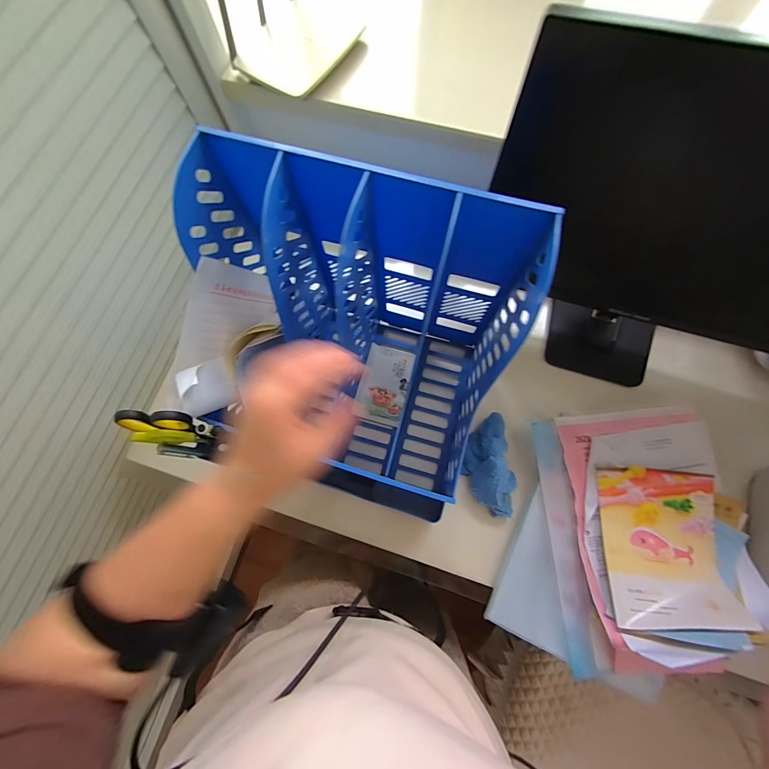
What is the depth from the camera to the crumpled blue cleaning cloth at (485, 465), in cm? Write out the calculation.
Opposite edges: (488, 415), (508, 517)
Actual size across the line of sight ≈ 15.0 cm
Apparent size = √((508 - 488)² + (517 - 415)²) = 104 px
Focal length ≈ 340 px
Depth = focal length × actual size / apparent size = 340 × 15.0 / 104 = 49.0 cm
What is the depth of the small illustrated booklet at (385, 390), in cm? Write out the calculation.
Opposite edges: (394, 348), (375, 421)
Actual size across the line of sight ≈ 12.3 cm
Apparent size = √((394 - 375)² + (421 - 348)²) = 75 px
Depth = focal length × actual size / apparent size = 340 × 12.3 / 75 = 55.8 cm
